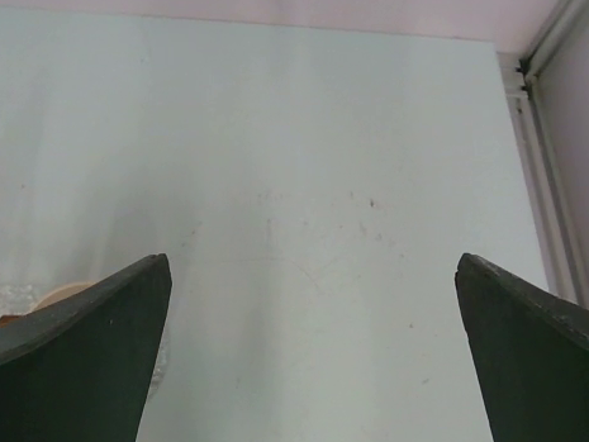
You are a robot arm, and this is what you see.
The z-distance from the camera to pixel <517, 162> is 53 centimeters.
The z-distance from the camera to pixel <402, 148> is 53 centimeters.
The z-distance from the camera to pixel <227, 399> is 42 centimeters.
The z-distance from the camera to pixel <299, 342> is 44 centimeters.
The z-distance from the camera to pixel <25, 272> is 45 centimeters.
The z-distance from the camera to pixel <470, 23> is 58 centimeters.
